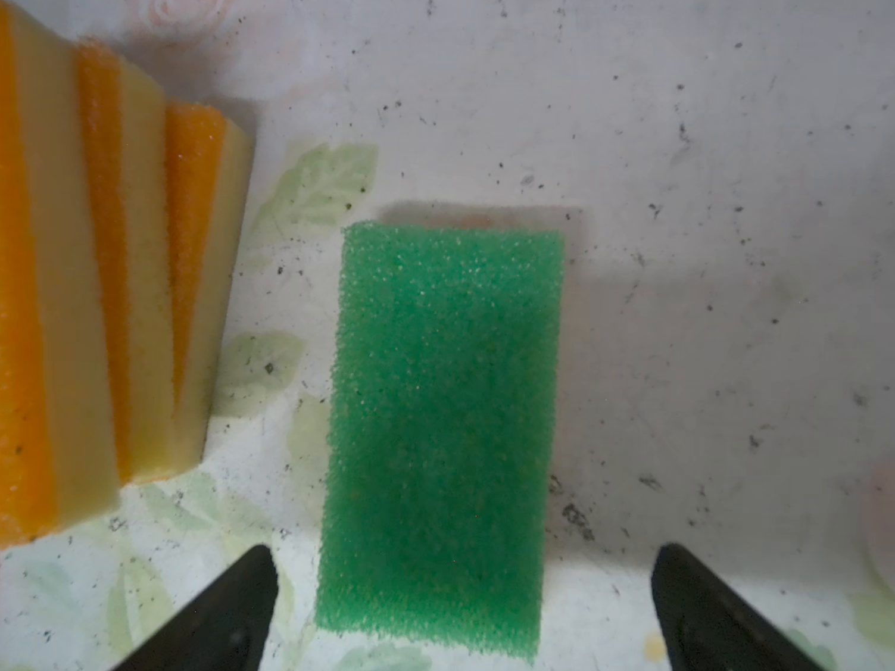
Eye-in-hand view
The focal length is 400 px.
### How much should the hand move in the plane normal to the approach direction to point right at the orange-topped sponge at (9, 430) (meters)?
Move the gripper 0.094 m left and 0.034 m up.

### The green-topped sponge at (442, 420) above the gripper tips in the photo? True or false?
True.

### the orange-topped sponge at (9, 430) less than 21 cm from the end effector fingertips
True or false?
True

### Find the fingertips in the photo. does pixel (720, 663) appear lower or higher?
Pixel (720, 663) is lower in the photo.

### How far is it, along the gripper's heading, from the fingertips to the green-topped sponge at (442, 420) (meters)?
Roughly 0.035 m ahead of the tips.

